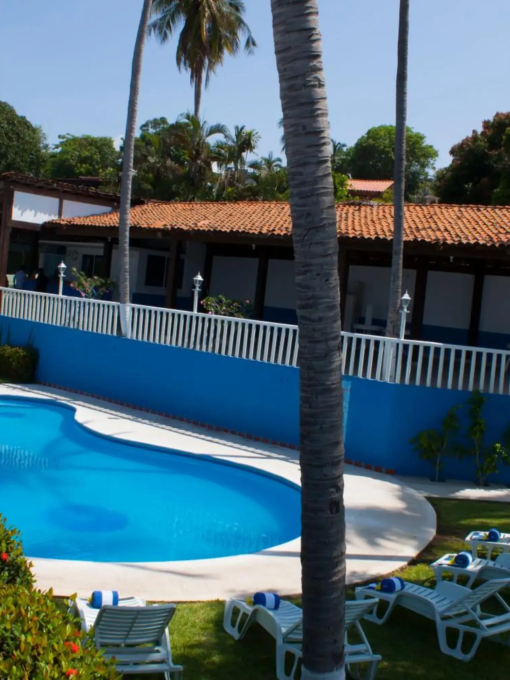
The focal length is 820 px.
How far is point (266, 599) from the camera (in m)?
6.730
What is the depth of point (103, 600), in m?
6.508
